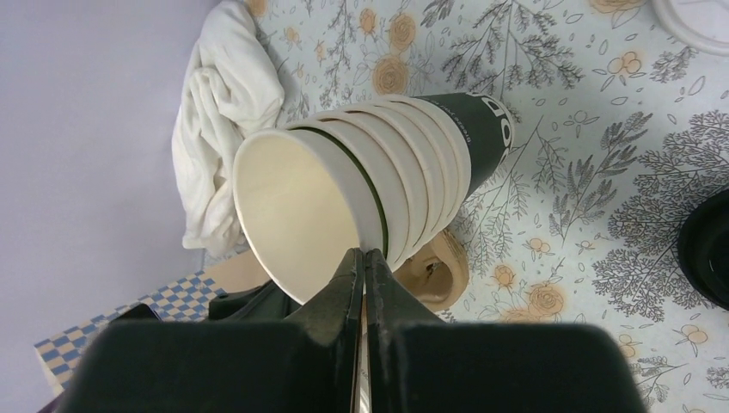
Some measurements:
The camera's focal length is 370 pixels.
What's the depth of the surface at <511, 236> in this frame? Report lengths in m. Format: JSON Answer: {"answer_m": 0.321}
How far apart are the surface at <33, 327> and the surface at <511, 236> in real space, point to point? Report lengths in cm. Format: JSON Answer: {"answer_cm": 66.8}
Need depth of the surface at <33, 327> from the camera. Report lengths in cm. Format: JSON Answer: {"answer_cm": 53.8}
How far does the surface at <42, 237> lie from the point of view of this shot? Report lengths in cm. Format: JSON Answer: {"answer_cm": 46.6}
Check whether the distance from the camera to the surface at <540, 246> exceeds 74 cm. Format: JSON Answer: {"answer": false}
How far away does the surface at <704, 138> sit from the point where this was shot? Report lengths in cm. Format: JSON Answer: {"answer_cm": 22.5}
